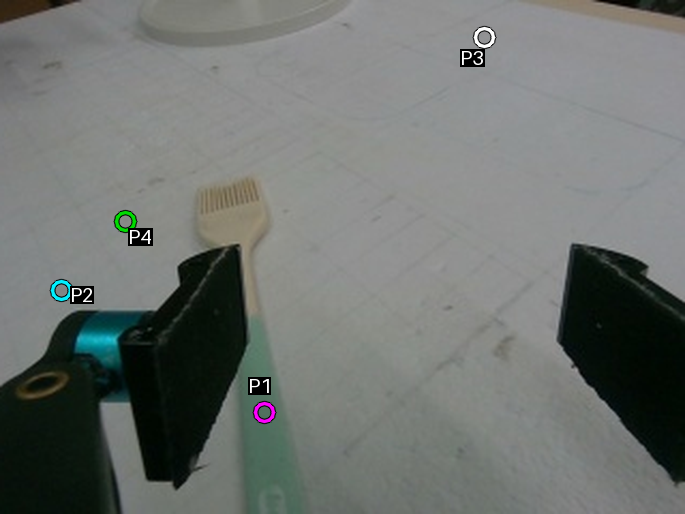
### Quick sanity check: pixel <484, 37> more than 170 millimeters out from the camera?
Yes.

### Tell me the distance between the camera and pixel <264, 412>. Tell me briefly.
Roughly 152 millimeters from the viewpoint.

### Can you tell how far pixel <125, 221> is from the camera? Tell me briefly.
Roughly 236 millimeters.

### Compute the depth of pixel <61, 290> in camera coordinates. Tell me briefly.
206 millimeters.

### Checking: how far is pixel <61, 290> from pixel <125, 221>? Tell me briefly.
Estimated: 46 millimeters.

